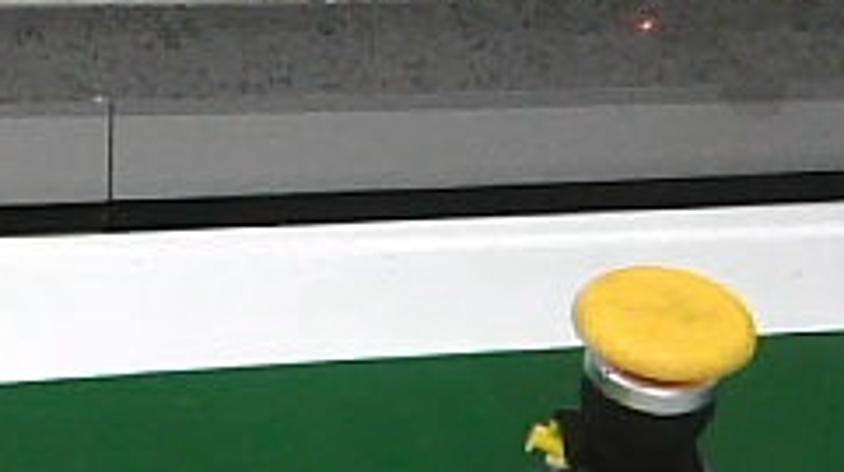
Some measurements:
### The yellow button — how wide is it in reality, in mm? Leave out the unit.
37

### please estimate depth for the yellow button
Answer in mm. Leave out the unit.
371

